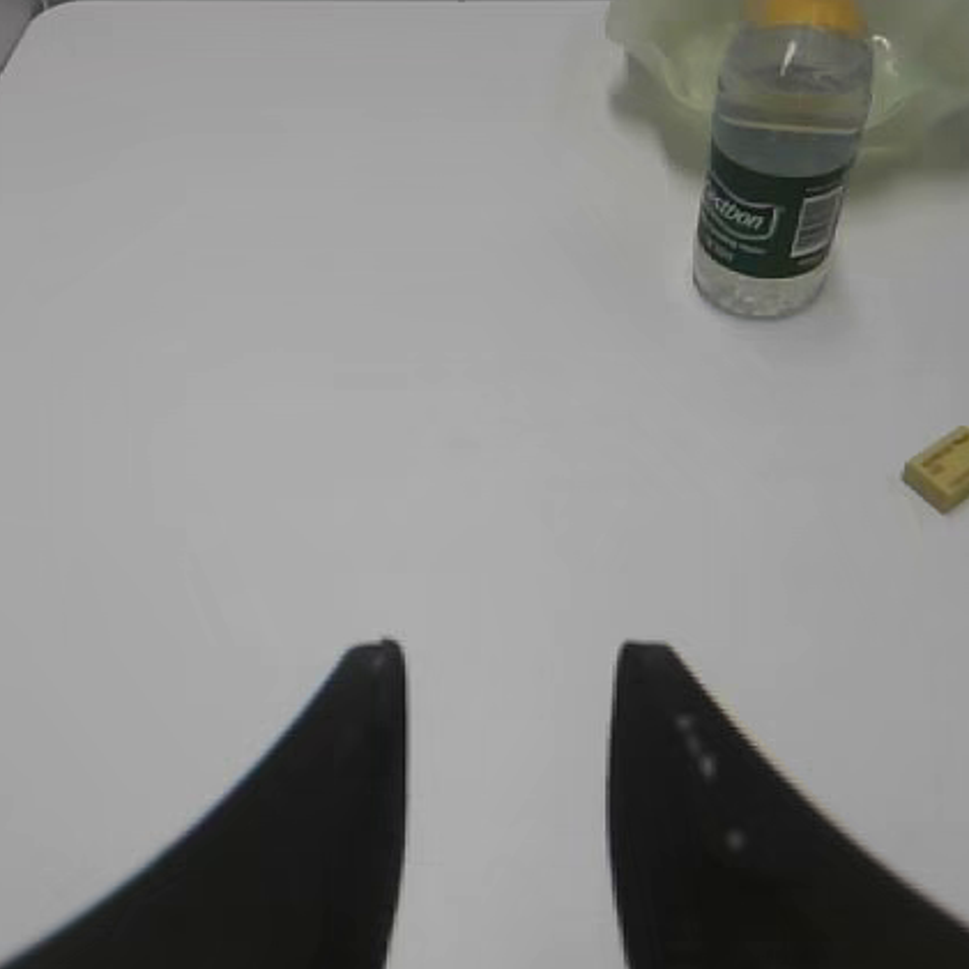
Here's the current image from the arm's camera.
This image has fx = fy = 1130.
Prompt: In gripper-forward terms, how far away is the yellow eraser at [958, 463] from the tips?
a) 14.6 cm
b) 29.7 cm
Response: b

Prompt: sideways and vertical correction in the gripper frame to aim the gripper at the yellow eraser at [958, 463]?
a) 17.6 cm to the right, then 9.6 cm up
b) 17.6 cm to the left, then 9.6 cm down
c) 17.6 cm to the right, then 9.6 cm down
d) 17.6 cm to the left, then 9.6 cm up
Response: c

